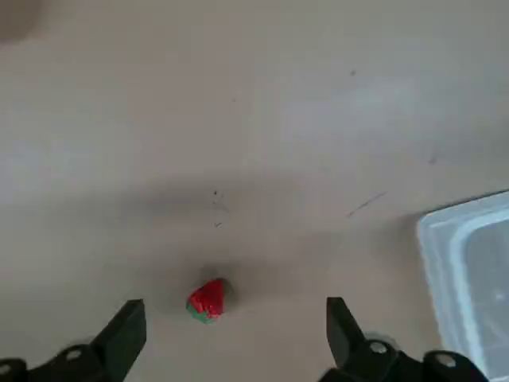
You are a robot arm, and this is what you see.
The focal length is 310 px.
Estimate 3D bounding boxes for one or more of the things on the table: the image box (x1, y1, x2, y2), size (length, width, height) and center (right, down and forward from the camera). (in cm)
1. red and green object: [186, 279, 228, 323]; [3.4, 2.8, 2.5]; [-4.0, 9.6, 27.1] cm

